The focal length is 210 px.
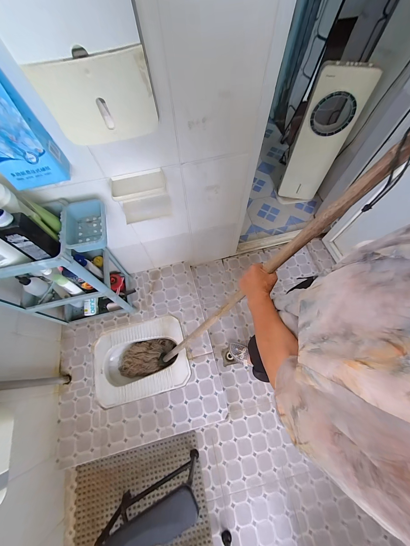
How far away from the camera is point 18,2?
0.934 ft

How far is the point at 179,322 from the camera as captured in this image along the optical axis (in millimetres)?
1180

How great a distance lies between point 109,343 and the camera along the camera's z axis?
1.17 meters

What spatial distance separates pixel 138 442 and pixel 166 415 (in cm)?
16.5

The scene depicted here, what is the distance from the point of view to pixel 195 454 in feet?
3.34

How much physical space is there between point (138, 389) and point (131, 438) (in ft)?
0.66

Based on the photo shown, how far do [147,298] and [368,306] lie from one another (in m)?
1.17

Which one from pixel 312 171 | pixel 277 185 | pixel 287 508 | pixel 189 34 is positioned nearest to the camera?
pixel 189 34

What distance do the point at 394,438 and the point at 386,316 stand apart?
0.10m

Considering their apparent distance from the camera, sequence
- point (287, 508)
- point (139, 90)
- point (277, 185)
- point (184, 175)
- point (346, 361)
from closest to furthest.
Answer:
1. point (346, 361)
2. point (139, 90)
3. point (184, 175)
4. point (287, 508)
5. point (277, 185)

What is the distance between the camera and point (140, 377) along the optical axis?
1120 mm

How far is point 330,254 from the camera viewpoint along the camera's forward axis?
1416 mm

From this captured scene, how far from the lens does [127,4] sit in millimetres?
314

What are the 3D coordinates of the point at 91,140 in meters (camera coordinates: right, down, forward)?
(-0.252, -0.294, 0.464)

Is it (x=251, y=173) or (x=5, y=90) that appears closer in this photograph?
(x=5, y=90)

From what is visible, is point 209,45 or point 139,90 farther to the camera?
point 209,45

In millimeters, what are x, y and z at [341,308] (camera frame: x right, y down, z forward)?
(158, 41, 241)

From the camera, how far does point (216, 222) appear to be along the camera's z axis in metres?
1.06

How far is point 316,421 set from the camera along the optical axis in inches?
8.41

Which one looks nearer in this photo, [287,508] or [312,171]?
[287,508]

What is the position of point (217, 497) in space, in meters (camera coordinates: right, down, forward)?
(0.059, 1.033, 0.959)

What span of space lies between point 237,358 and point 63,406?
91.8 cm

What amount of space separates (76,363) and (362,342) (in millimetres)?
1326
